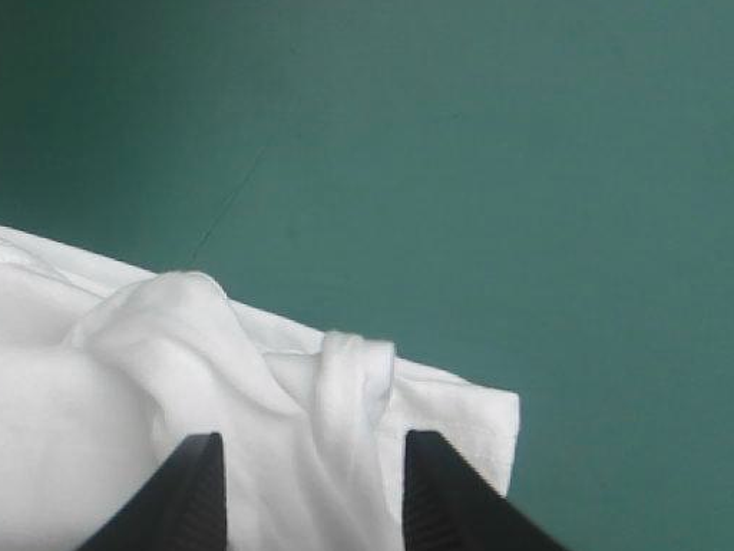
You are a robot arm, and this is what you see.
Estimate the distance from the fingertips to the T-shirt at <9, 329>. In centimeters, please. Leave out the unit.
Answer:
10.2
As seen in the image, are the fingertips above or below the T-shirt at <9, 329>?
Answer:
below
